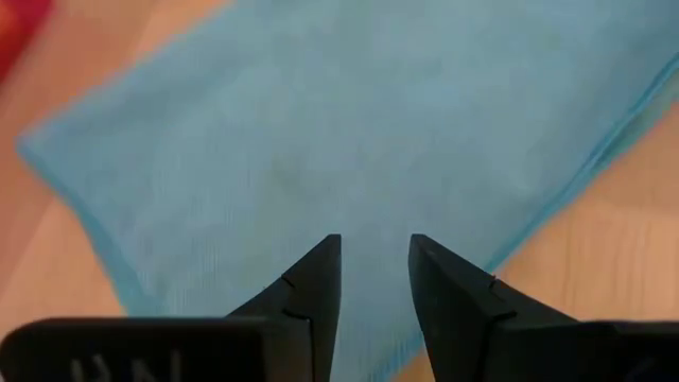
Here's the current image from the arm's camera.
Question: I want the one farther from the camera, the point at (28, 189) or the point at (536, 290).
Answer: The point at (28, 189)

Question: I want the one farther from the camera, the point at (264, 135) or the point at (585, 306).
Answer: The point at (264, 135)

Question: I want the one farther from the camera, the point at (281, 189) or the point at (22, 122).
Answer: The point at (22, 122)

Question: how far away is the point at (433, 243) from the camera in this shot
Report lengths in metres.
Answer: 0.096 m

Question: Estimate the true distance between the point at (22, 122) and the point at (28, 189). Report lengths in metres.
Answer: 0.043 m

